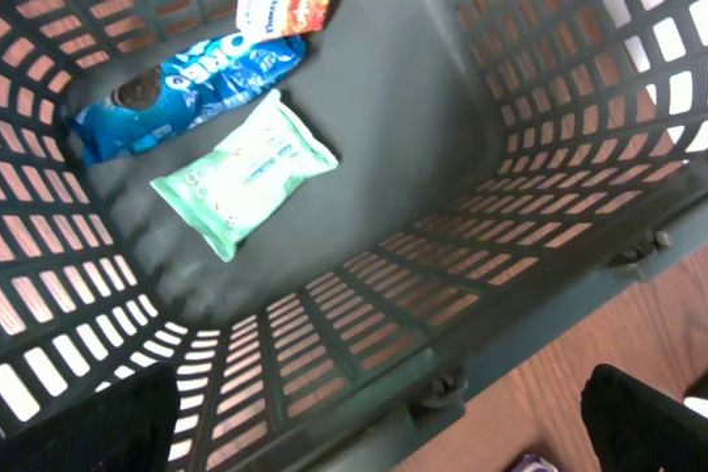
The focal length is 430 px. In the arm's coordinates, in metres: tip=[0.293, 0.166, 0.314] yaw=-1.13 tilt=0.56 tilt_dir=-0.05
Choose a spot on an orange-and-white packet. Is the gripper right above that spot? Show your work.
Orange-and-white packet: pixel (262, 21)
Where the gripper would land: (283, 282)
Offset right in the image ≈ -0.022 m
Offset up in the image ≈ 0.202 m
Image right, in the arm's axes = (cos(yaw), sin(yaw)) = (cos(-1.13), sin(-1.13)) = (0.427, -0.904)
Image up, in the arm's axes = (-sin(yaw), cos(yaw)) = (0.904, 0.427)
Move = offset right × image right + offset up × image up = -0.022 × (0.427, -0.904) + 0.202 × (0.904, 0.427) = (0.173, 0.106) m
Target = tip + move = (0.293, 0.166) + (0.173, 0.106) = (0.466, 0.272) m
Distance to move = √(0.173² + 0.106²) = 0.203 m
Lined up (within 0.02 m)? 0.203 ≥ 0.02, so no
